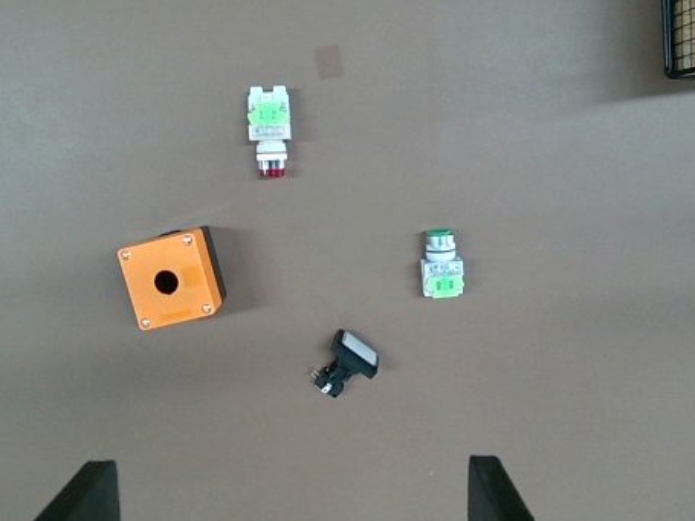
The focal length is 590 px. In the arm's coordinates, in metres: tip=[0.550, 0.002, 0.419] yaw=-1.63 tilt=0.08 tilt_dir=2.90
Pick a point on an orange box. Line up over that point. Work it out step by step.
Orange box: at (171, 272)
Going straight down, the gripper lands at: (330, 239)
Offset right in the picture ≈ -0.143 m
Offset up in the picture ≈ -0.020 m
Picture right, in the arm's axes = (cos(yaw), sin(yaw)) = (cos(-1.63), sin(-1.63)) = (-0.059, -0.998)
Picture up, in the arm's axes = (-sin(yaw), cos(yaw)) = (0.998, -0.059)
Move = offset right × picture right + offset up × picture up = -0.143 × (-0.059, -0.998) + (-0.020) × (0.998, -0.059) = (-0.012, 0.144) m
Target = tip + move = (0.550, 0.002) + (-0.012, 0.144) = (0.538, 0.146) m
Distance to move = √((-0.012)² + 0.144²) = 0.144 m
Lined up to begin with (within 0.02 m)? 0.144 ≥ 0.02, so no
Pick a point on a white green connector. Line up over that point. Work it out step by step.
White green connector: at (443, 271)
Going straight down, the gripper lands at: (330, 239)
Offset right in the picture ≈ 0.107 m
Offset up in the picture ≈ -0.029 m
Picture right, in the arm's axes = (cos(yaw), sin(yaw)) = (cos(-1.63), sin(-1.63)) = (-0.059, -0.998)
Picture up, in the arm's axes = (-sin(yaw), cos(yaw)) = (0.998, -0.059)
Move = offset right × picture right + offset up × picture up = 0.107 × (-0.059, -0.998) + (-0.029) × (0.998, -0.059) = (-0.035, -0.105) m
Target = tip + move = (0.550, 0.002) + (-0.035, -0.105) = (0.515, -0.103) m
Distance to move = √((-0.035)² + (-0.105)²) = 0.111 m
Lined up to begin with (within 0.02 m)? 0.111 ≥ 0.02, so no
